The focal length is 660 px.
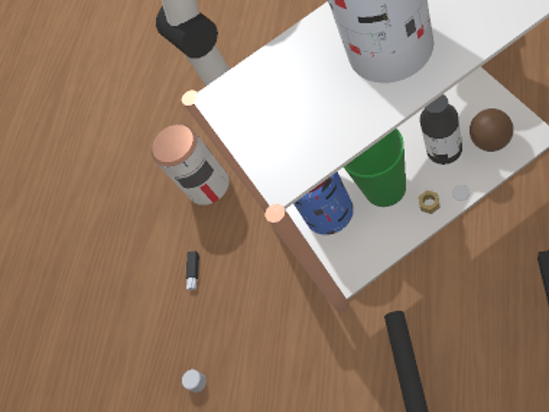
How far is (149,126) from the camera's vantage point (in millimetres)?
1086

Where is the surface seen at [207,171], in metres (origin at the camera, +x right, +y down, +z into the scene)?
(-0.091, -0.048, 0.921)

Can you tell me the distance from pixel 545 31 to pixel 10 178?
87.0 cm

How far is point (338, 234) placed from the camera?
0.885m

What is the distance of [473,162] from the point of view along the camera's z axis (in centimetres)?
86.9

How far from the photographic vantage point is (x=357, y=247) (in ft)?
2.847

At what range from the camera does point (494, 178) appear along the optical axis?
84.9 centimetres

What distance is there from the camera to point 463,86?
0.928 m

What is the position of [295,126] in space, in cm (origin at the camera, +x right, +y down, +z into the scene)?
(2.1, -7.9, 65.6)

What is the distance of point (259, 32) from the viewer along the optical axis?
1.105 meters

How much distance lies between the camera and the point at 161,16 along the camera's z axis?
0.876 meters

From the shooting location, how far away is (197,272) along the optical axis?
928 millimetres

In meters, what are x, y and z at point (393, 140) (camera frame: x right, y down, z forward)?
(0.151, -0.083, 0.832)
